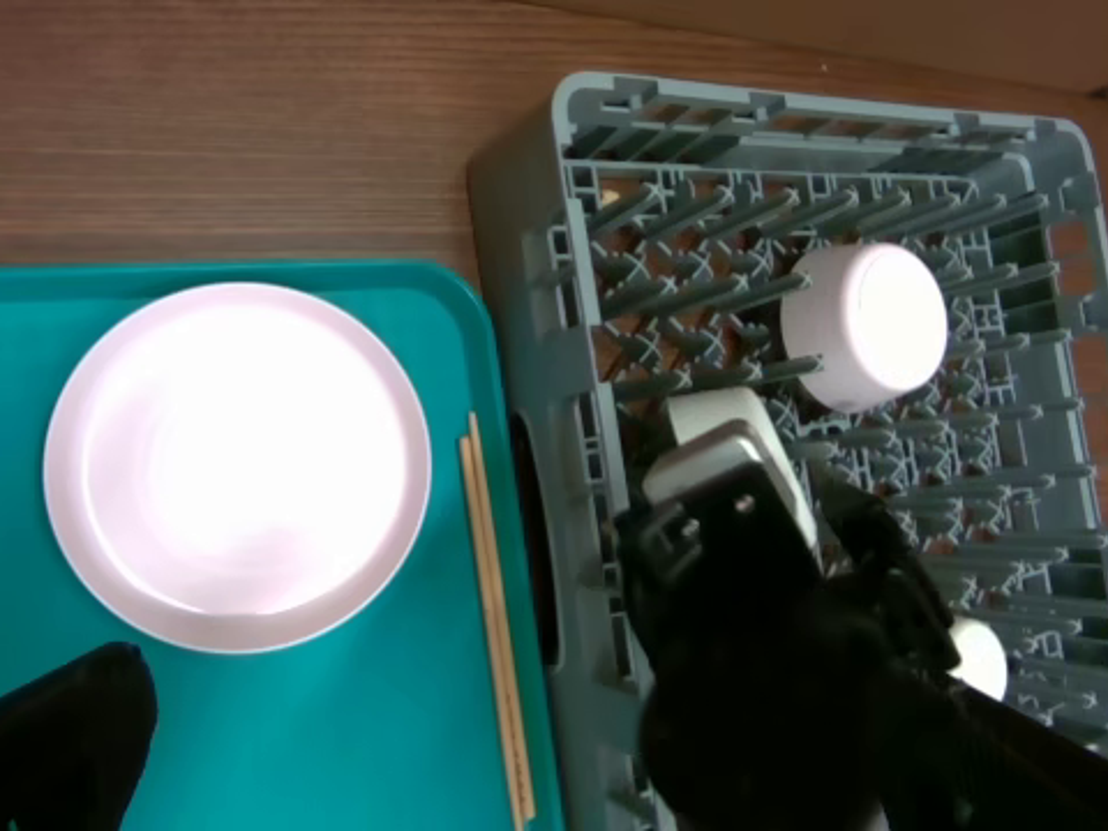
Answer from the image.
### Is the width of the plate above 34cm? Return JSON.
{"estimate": false}

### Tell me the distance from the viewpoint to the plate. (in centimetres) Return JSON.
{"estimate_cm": 39.2}

